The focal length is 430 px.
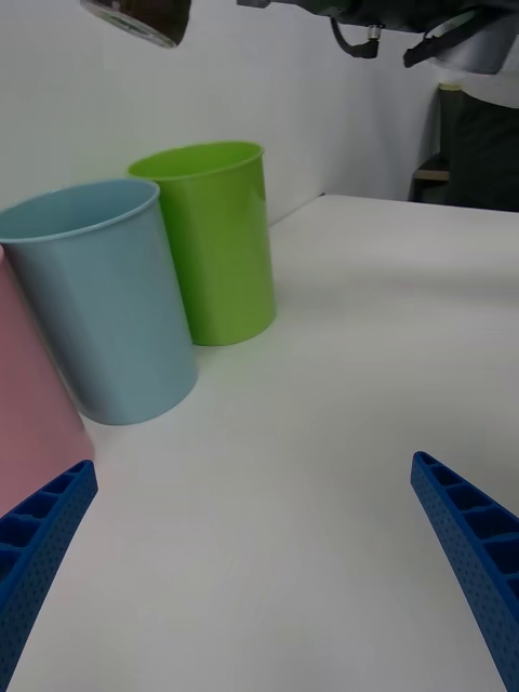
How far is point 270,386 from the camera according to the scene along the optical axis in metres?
0.467

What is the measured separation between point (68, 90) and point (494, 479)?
0.580 m

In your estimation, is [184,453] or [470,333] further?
[470,333]

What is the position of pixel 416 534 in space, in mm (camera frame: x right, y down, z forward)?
(123, 145, 328)

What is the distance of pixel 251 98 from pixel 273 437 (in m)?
0.593

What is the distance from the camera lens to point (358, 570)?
12.12 inches

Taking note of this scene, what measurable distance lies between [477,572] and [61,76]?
0.563 metres

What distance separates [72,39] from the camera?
1.494 ft

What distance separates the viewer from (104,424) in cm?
44.1

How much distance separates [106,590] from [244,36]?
76.7 cm

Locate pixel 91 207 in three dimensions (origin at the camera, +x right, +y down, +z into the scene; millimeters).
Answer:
(-174, -148, 442)

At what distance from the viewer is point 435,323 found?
531 millimetres

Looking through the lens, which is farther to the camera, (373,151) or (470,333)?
(373,151)

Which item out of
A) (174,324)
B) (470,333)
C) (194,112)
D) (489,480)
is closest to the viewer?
(489,480)

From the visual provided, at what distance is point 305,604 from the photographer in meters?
0.291

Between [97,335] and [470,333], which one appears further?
[470,333]

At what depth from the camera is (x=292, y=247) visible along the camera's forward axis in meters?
0.749

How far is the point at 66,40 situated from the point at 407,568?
59.9 cm

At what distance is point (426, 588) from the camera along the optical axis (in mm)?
299

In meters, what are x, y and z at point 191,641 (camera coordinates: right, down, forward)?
(-0.043, 0.191, 0.274)

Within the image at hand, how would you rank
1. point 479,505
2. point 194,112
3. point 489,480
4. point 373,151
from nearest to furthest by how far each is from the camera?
1. point 479,505
2. point 489,480
3. point 194,112
4. point 373,151

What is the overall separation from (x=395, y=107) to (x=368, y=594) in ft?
3.995

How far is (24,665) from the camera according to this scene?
0.269 m
